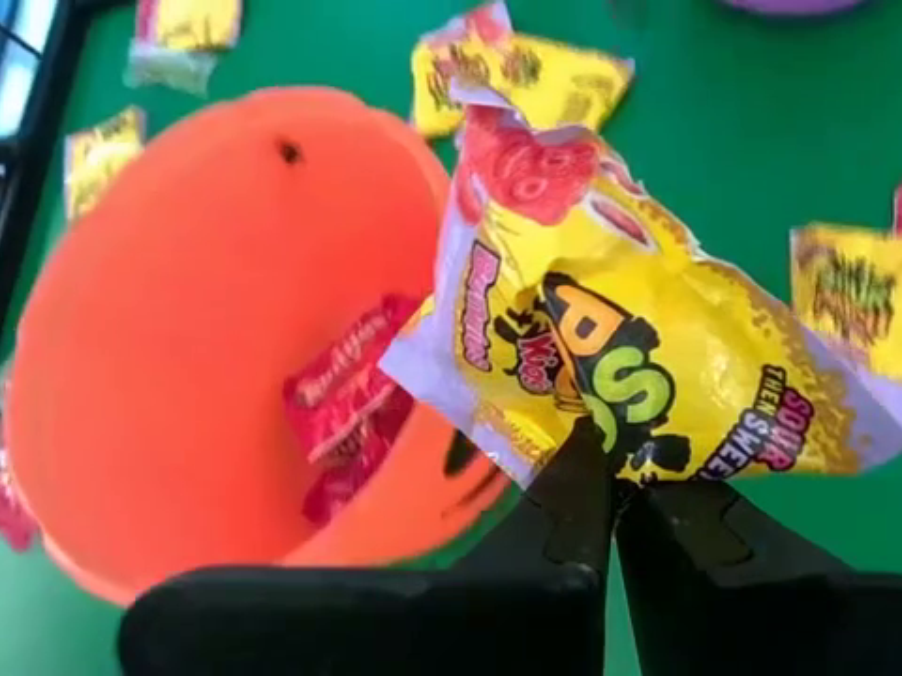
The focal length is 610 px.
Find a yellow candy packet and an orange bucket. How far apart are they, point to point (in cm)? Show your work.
Yellow candy packet: pixel (560, 83), depth ≈ 34.1 cm
Orange bucket: pixel (260, 226), depth ≈ 27.0 cm
Difference in the image plane ≈ 16.6 cm
Depth difference = 34.1 − 27.0 = 7.1 cm
Straight-line distance = √(difference in the image plane² + depth difference²) = √(16.6² + 7.1²) = 18.1 cm
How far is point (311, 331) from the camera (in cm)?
31.7
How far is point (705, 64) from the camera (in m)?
0.326
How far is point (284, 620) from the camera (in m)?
0.036
